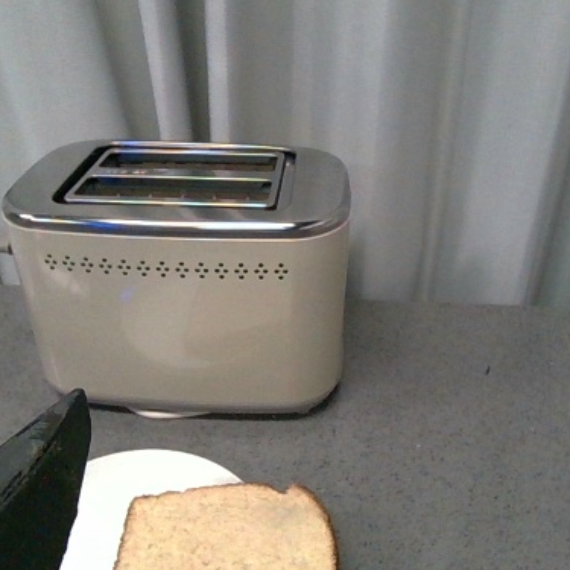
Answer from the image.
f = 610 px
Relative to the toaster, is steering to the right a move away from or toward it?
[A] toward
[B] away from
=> [B]
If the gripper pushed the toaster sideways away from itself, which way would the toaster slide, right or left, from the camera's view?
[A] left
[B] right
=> [A]
